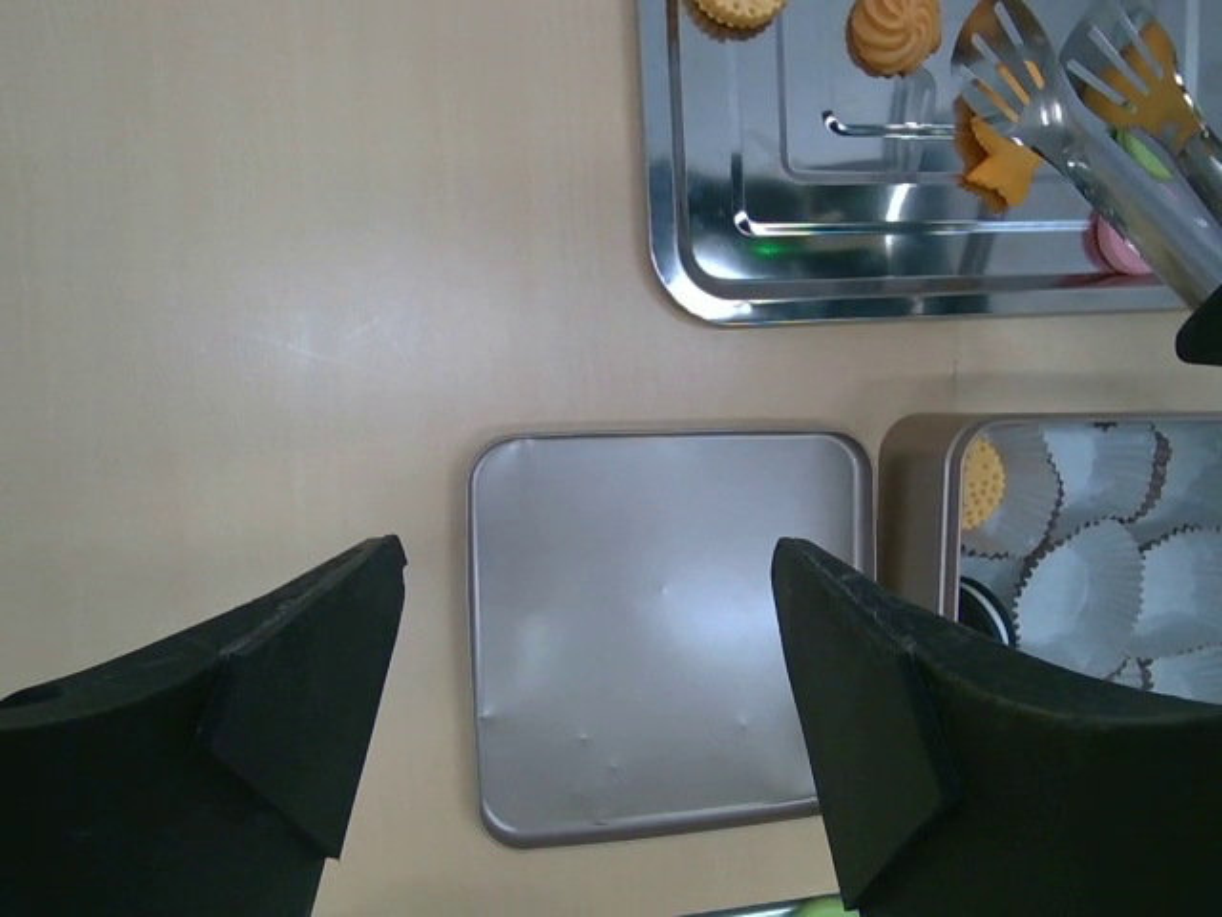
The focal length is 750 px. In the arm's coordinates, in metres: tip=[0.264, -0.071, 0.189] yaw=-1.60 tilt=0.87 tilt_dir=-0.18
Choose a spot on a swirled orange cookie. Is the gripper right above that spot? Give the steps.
Swirled orange cookie: pixel (892, 33)
Where the gripper would land: (531, 492)
Offset right in the picture ≈ 0.158 m
Offset up in the picture ≈ 0.201 m
Picture right, in the arm's axes = (cos(yaw), sin(yaw)) = (cos(-1.60), sin(-1.60)) = (-0.029, -1.000)
Picture up, in the arm's axes = (-sin(yaw), cos(yaw)) = (1.000, -0.029)
Move = offset right × picture right + offset up × picture up = 0.158 × (-0.029, -1.000) + 0.201 × (1.000, -0.029) = (0.196, -0.164) m
Target = tip + move = (0.264, -0.071) + (0.196, -0.164) = (0.460, -0.235) m
Distance to move = √(0.196² + (-0.164)²) = 0.256 m
Lined up (within 0.02 m)? 0.256 ≥ 0.02, so no
